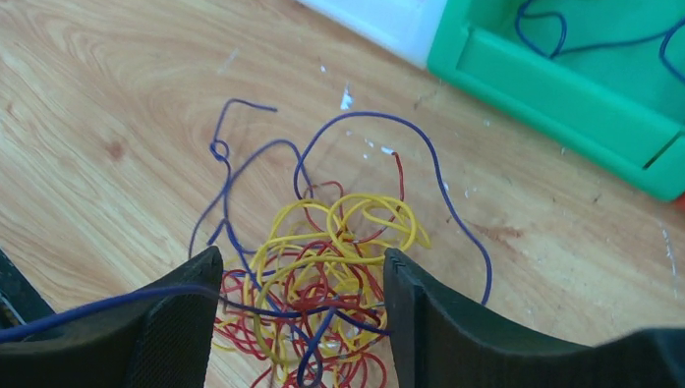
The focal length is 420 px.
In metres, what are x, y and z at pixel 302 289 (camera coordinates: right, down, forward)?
(-0.022, 0.053, 0.231)

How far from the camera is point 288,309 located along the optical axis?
230 millimetres

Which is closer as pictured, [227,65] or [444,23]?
[444,23]

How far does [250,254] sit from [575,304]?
0.565 ft

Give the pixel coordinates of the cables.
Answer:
(330, 266)

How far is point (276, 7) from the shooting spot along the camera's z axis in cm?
29.0

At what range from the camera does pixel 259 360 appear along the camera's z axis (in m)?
0.234

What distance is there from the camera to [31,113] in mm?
333

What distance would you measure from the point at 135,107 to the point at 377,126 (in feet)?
0.601

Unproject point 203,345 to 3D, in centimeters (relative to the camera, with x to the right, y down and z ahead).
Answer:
(-3.9, 4.3, 11.7)

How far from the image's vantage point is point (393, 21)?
8.53 inches

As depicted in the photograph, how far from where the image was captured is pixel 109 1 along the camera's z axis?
33.8 centimetres

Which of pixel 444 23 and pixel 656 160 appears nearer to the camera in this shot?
pixel 656 160

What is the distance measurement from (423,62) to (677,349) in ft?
0.654

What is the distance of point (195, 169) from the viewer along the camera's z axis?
0.276 m

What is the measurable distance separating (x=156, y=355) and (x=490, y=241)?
175 millimetres

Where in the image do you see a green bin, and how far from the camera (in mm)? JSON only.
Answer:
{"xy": [546, 80], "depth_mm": 185}

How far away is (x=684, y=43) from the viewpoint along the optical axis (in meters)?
0.213

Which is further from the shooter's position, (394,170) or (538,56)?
(394,170)
